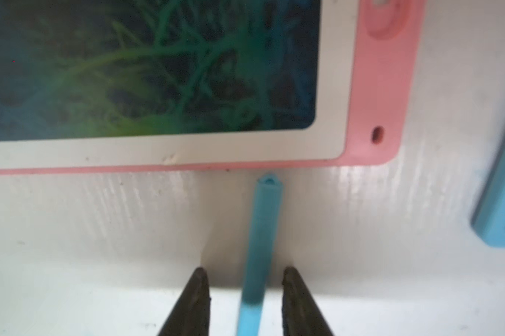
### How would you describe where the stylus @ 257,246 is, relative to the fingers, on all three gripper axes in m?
right: 0.004 m, up: 0.017 m and back: 0.000 m

